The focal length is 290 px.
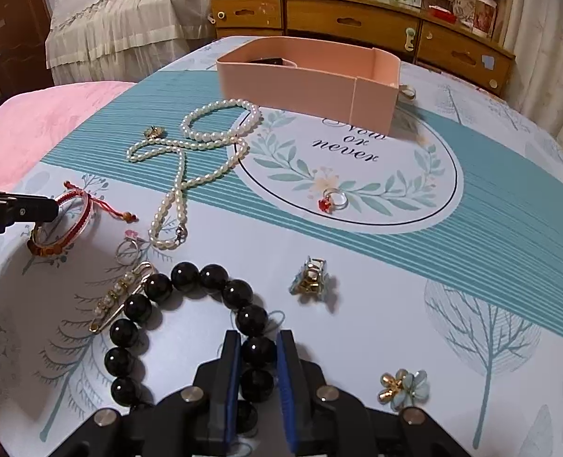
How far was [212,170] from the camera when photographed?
203 mm

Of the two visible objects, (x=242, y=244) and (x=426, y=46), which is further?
(x=426, y=46)

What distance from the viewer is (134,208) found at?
0.598 feet

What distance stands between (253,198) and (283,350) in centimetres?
10.8

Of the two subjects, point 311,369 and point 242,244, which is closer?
point 311,369

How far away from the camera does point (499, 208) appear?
18.7 centimetres

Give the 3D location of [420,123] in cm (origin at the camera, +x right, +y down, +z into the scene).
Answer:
(14.4, -11.2, 25.8)

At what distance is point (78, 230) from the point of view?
167 millimetres

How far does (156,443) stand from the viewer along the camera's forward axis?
0.159ft

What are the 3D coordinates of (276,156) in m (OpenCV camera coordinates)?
(-0.004, -0.055, 0.213)

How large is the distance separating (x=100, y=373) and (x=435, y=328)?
179 mm

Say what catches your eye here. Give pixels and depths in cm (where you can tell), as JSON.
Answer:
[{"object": "black bead bracelet", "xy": [187, 277]}, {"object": "red-stone ring", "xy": [331, 201]}, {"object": "pearl safety pin", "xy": [116, 294], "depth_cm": 13.8}, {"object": "flower brooch", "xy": [404, 388], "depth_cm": 10.8}, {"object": "pink open box", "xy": [303, 82], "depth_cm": 23.1}, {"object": "silver ring", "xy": [129, 249]}]

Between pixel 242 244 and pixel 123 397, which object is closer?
pixel 123 397

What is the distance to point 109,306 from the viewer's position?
0.441 feet

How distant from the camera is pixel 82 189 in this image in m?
0.20

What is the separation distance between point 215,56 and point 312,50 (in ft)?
0.57

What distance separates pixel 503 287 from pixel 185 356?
19.6cm

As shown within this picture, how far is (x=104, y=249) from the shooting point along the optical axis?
161 millimetres
